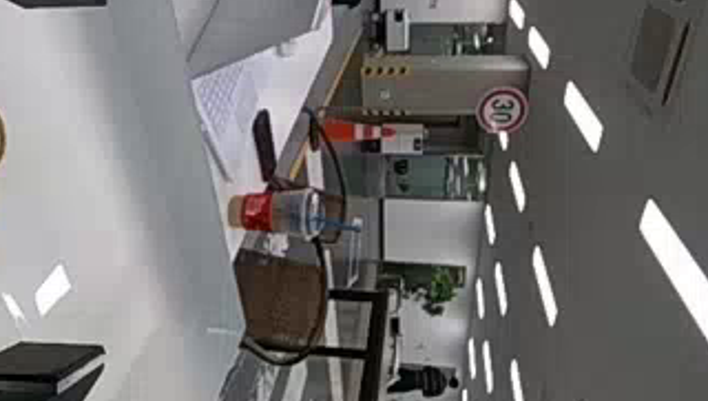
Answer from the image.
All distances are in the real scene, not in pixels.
The distance from the point at x=436, y=83 to the point at x=277, y=227 is seven hundred thirty-three centimetres.
The point at x=481, y=182 and the point at x=430, y=220 are one hundred thirty-four centimetres apart.
In terms of distance to the camera, between the point at x=481, y=182 and the point at x=474, y=72 the larger belongs to the point at x=481, y=182.
The point at x=474, y=72 and the point at x=669, y=395 sit about five hundred forty-two centimetres from each other.
